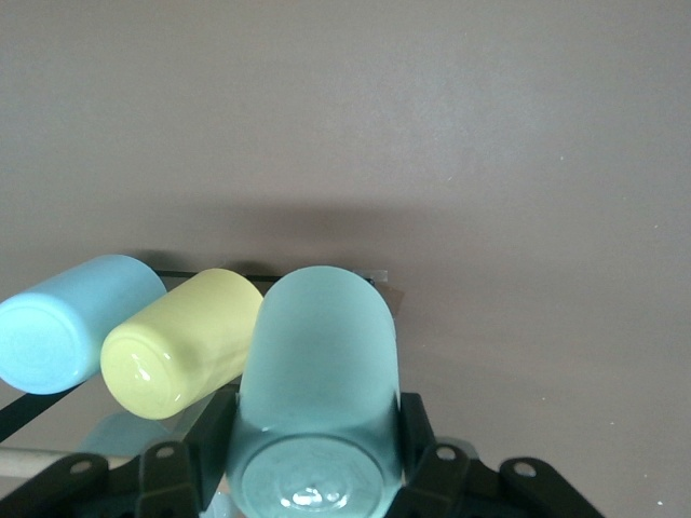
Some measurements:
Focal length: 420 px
### From the camera, how far is the mint green cup in millimetres? Answer in JSON.
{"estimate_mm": 140}

### At what distance from the camera does pixel 153,256 appear in millimetres? Answer in JSON.
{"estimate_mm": 373}

### What's the 3D distance pixel 188,83 to pixel 8,356 in millimetres? Answer in JSON.
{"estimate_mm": 232}

